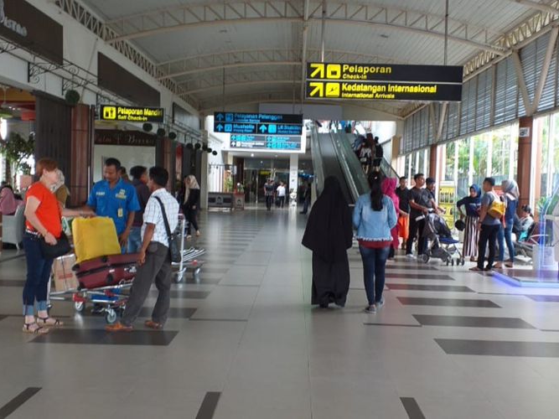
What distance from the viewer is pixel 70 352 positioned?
15.5 feet

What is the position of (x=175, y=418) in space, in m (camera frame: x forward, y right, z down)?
(3.39, -0.60, 1.21)

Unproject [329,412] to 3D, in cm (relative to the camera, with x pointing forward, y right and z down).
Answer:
(353, 30, 122)

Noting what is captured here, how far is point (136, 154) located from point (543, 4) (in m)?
16.4

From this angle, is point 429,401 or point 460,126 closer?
point 429,401

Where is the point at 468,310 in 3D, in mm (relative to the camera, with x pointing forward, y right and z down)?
(6845, 2203, 1180)

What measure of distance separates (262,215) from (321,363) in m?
22.1

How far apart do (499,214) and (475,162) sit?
11.1 m

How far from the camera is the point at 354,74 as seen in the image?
36.9ft

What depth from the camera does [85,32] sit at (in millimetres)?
14656

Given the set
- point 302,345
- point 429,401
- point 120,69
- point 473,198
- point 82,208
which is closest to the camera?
point 429,401

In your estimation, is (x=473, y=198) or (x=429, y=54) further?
(x=429, y=54)

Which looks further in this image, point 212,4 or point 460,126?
point 460,126

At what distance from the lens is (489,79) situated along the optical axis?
18738 mm

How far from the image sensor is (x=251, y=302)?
687 centimetres

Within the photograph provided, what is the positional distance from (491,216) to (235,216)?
16.7 m

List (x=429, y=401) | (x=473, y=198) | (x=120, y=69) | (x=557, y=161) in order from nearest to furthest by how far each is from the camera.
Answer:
(x=429, y=401)
(x=473, y=198)
(x=557, y=161)
(x=120, y=69)

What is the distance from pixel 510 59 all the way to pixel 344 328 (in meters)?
13.8

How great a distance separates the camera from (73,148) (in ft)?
47.2

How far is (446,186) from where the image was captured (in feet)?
55.4

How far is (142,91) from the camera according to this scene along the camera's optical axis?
19952mm

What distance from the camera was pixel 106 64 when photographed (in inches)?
638

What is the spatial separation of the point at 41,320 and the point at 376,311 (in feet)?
11.5
